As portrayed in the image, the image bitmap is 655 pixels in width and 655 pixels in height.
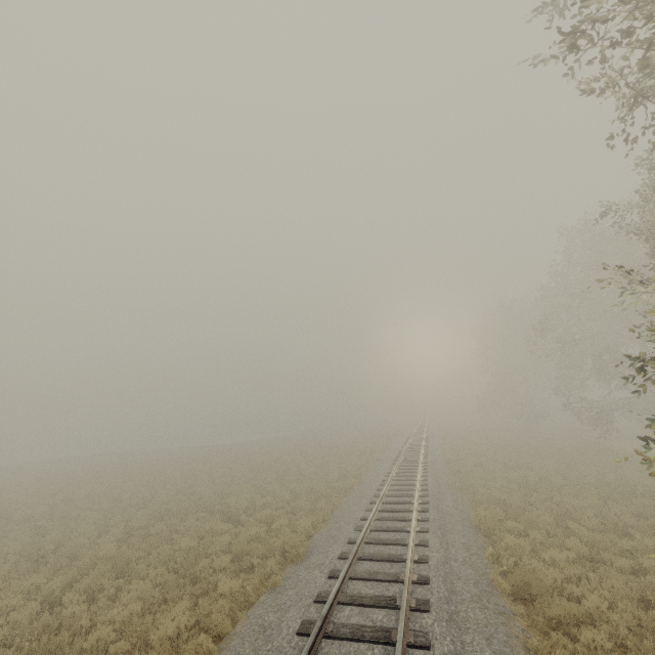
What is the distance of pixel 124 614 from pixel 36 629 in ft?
6.47

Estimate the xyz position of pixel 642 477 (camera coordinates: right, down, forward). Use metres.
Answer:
(15.42, 7.35, 16.05)

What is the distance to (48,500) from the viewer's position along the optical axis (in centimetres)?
2102

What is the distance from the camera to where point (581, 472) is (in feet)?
61.6

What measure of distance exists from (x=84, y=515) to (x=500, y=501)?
20.3 meters

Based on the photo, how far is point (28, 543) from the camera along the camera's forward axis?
13508 mm

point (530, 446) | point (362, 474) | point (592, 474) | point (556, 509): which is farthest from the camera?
point (530, 446)

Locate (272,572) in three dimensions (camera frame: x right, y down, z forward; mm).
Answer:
(-1612, 7215, 9641)

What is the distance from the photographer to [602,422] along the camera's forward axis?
2595 cm

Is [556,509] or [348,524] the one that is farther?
[556,509]

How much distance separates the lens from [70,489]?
76.5 feet

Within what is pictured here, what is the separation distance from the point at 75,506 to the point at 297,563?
54.8 ft

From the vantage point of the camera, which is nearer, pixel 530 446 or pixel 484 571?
pixel 484 571

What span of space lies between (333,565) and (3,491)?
2998cm

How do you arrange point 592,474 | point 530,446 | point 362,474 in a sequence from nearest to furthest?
point 592,474 → point 362,474 → point 530,446

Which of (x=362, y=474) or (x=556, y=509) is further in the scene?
(x=362, y=474)

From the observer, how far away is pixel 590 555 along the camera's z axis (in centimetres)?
956
